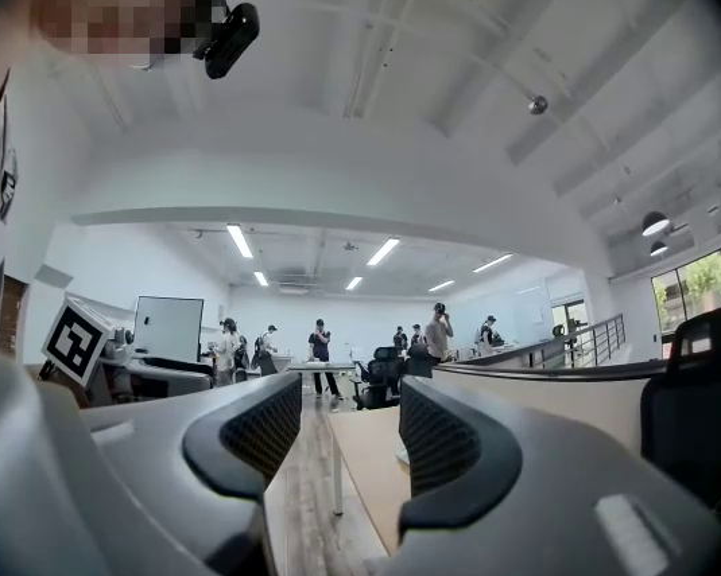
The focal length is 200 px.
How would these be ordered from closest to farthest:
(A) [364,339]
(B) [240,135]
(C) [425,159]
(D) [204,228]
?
(B) [240,135]
(C) [425,159]
(D) [204,228]
(A) [364,339]

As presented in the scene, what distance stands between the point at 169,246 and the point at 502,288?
8.094 m

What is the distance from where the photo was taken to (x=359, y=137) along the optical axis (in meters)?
1.719

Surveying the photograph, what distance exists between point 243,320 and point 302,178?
14.888ft

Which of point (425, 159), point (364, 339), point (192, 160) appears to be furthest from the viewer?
point (364, 339)

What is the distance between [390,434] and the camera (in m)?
0.907

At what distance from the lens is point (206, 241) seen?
12.472 ft

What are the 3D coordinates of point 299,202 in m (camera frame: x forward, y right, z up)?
(1.393, -0.447, 0.636)

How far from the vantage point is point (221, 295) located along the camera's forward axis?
5145 mm

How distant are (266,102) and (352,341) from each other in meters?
5.174

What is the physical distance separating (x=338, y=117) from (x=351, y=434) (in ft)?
8.737

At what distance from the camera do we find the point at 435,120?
2039 mm

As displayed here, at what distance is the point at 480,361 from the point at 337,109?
2892 millimetres

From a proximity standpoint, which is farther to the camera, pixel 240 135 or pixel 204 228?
pixel 204 228

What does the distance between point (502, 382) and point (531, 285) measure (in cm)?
526.4

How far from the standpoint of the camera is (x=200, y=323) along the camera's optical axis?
7.139 ft

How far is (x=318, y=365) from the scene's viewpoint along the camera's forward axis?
359.1cm

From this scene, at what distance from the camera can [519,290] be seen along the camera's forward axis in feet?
15.734

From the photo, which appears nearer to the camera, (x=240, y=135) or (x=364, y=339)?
(x=240, y=135)

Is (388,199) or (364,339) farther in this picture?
(364,339)

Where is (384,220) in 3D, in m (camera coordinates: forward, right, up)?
(1.575, 0.198, 0.546)

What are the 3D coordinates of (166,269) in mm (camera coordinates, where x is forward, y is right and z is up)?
(2895, -3658, 311)

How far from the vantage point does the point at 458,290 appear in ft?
19.243
